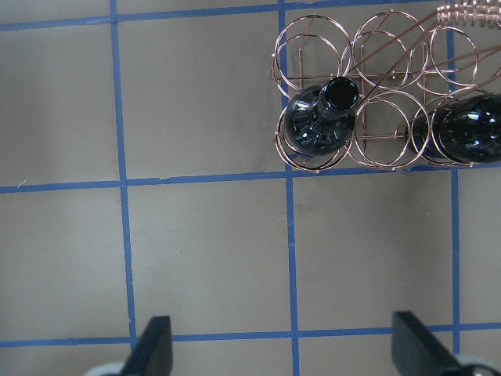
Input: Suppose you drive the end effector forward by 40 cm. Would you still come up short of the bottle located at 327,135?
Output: No.
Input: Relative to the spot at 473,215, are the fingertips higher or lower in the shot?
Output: Lower.
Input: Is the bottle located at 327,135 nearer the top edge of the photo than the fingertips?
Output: Yes.
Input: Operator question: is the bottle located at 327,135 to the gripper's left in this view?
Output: No.
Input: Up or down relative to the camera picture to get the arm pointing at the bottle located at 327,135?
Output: Up.
